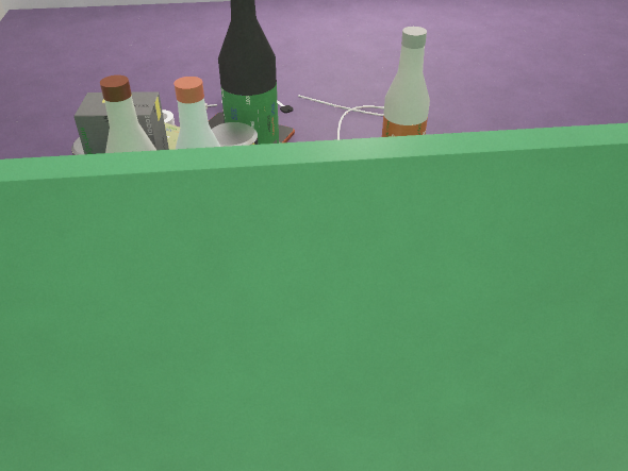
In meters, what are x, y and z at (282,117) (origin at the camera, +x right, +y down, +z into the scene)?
(-0.055, -0.206, 1.065)

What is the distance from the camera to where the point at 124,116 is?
665 millimetres

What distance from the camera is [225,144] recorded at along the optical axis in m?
0.762

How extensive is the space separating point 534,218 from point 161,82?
3.190 feet

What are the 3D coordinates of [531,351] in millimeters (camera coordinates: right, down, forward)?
(149, 79, 417)

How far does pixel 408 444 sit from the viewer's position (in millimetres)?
476

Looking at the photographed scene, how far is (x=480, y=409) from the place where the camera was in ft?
1.496

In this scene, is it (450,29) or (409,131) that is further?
(450,29)

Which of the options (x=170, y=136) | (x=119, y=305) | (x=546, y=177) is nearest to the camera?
(x=546, y=177)

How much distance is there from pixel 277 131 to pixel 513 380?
1.763 ft

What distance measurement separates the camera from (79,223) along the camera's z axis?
30.7cm

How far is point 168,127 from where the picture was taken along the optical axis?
0.980 metres

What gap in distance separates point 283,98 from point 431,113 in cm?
26.9

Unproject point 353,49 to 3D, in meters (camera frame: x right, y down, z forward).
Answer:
(0.084, -0.393, 1.291)

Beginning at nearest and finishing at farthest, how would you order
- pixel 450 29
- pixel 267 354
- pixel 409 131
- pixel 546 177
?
pixel 546 177, pixel 267 354, pixel 409 131, pixel 450 29

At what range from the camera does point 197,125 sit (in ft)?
2.191

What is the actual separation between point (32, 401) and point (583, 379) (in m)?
0.383

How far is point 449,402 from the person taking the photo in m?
0.445

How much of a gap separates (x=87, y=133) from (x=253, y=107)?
21.3 centimetres

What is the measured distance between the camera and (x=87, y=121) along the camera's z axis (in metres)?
0.730

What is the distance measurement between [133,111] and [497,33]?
0.967 metres

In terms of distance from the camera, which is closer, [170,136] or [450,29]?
[170,136]
